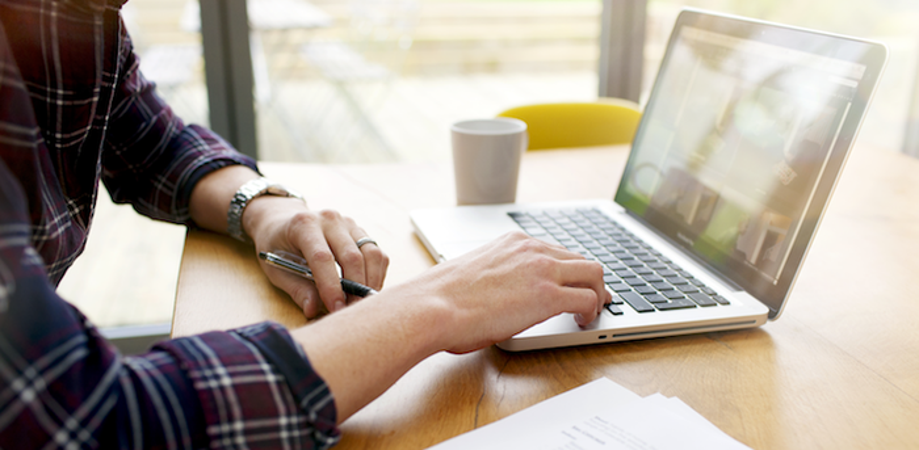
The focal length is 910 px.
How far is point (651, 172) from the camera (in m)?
0.904
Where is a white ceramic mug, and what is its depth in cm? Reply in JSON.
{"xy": [487, 159], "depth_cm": 94.0}
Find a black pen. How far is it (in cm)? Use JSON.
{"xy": [307, 273], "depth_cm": 74.0}
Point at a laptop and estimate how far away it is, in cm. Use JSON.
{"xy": [703, 183], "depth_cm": 83.0}
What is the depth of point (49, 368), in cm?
51.2
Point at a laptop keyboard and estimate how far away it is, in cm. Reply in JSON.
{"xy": [621, 261], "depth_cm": 78.8}
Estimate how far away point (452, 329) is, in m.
0.627
